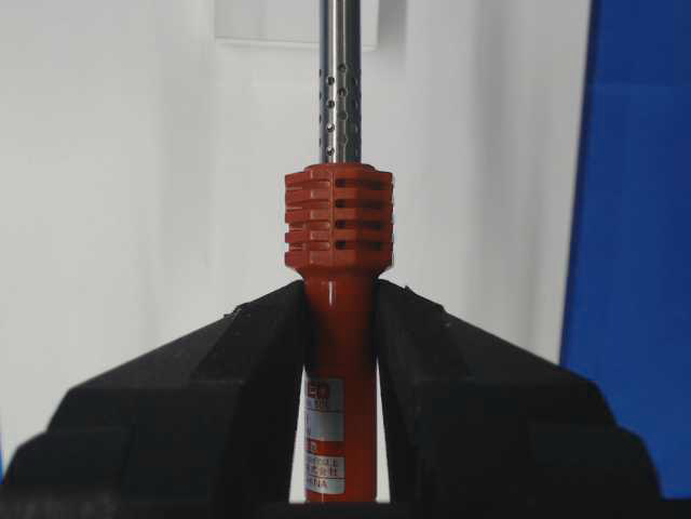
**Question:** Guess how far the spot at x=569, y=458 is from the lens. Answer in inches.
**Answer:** 2.9

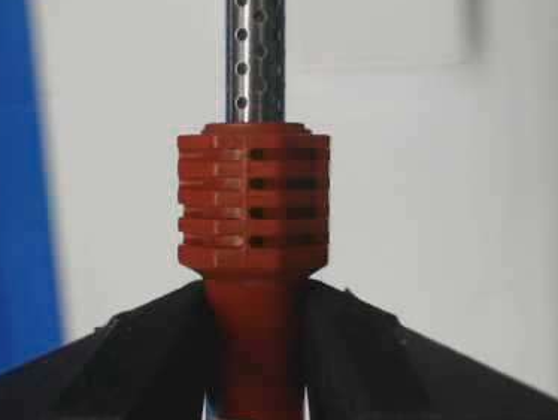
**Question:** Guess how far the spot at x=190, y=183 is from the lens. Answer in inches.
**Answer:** 6.2

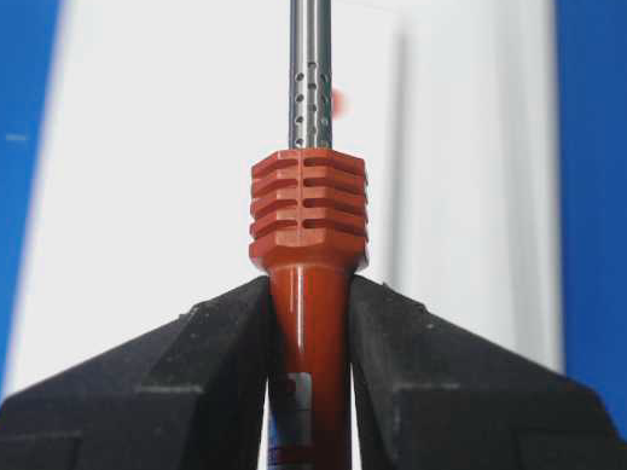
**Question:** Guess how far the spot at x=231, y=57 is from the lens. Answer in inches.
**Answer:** 13.9

